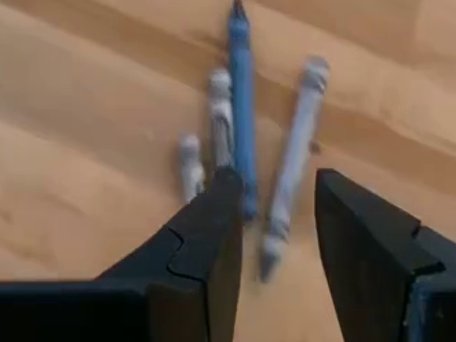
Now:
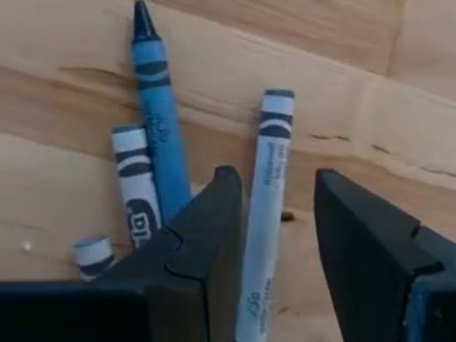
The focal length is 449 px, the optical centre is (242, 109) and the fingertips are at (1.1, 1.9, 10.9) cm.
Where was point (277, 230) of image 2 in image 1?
[306, 151]
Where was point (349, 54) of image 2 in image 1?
[373, 46]
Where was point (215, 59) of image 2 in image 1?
[281, 38]
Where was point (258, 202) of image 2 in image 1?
[296, 132]
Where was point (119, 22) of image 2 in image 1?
[222, 8]
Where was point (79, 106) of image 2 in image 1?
[190, 55]
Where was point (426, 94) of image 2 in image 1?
[428, 80]
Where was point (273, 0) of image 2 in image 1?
[324, 5]
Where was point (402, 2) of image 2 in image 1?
[415, 16]
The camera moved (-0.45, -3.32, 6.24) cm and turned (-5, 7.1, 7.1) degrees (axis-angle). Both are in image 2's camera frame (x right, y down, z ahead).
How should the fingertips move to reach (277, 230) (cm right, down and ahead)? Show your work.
Same point in image 1: (306, 151)
Lens distortion: small
With the camera's turn undone = (306, 151) rotated by (5, -7.1, -7.1) degrees = (252, 107)
Parallax in y = 107 - 230 = -123 px
Pixels from centre = 107 - 109 = -2 px
Depth = (focal length * move down - pixels from centre * move ahead) / parallax = (449 * (-3.32) - (-2) * 6.24) / (-123) = (-1490.68 - (-12.48)) / (-123) = -1478.2 / (-123) = 12.0 cm
Right of the camera = (x - centre x) * depth / focal length = (277 - 242) * 12.0 / 449 = 0.9 cm
Down from the camera = (y - centre y) * depth / focal length = (230 - 109) * 12.0 / 449 = 3.2 cm
Offset = (right, down, depth) - fingertips = (0.9, 3.2, 12.0) - (1.1, 1.9, 10.9) = (-0.2, 1.3, 1.1) cm
Between the fingers? maybe
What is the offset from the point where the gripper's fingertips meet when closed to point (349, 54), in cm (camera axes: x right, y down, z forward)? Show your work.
Same point in image 1: (373, 46)
Lens distortion: small
With the camera's turn undone = (373, 46) rotated by (5, -7.1, -7.1) degrees = (305, -5)
Parallax in y = -5 - 54 = -59 px
Pixels from centre = -5 - 109 = -114 px
Depth = (focal length * move down - pixels from centre * move ahead) / parallax = (449 * (-3.32) - (-114) * 6.24) / (-59) = (-1490.68 - (-711.36)) / (-59) = -779.32 / (-59) = 13.2 cm
Right of the camera = (x - centre x) * depth / focal length = (349 - 242) * 13.2 / 449 = 3.1 cm
Down from the camera = (y - centre y) * depth / focal length = (54 - 109) * 13.2 / 449 = -1.6 cm
Offset = (right, down, depth) - fingertips = (3.1, -1.6, 13.2) - (1.1, 1.9, 10.9) = (2.0, -3.5, 2.3) cm
Between the fingers? no
